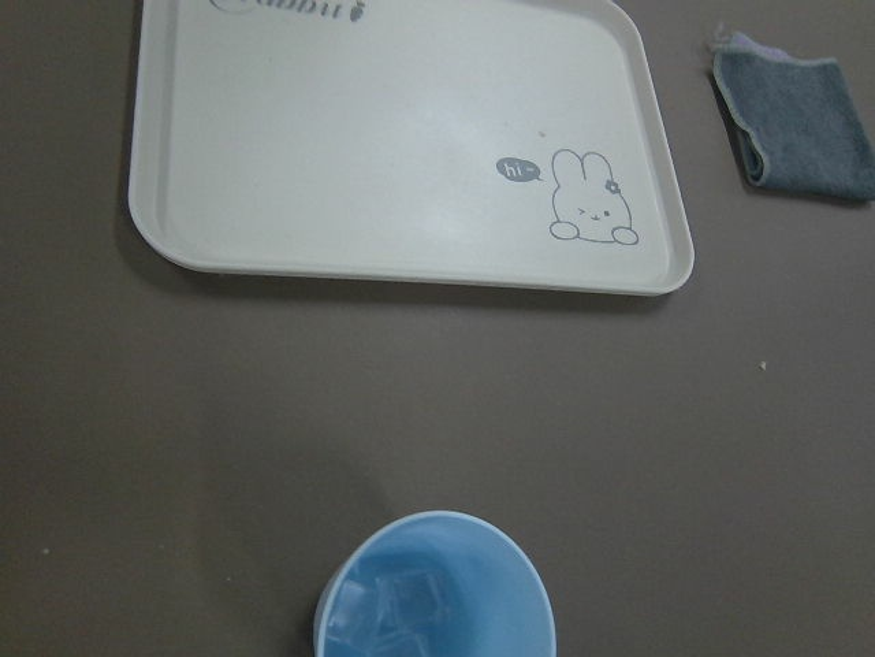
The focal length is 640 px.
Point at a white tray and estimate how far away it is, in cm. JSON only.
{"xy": [398, 137], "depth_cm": 37.5}
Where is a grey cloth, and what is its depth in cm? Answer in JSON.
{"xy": [807, 123], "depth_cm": 47.9}
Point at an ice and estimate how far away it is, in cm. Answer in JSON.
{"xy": [404, 605], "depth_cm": 28.4}
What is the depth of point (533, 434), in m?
0.339
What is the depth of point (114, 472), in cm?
27.6
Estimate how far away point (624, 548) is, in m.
0.333
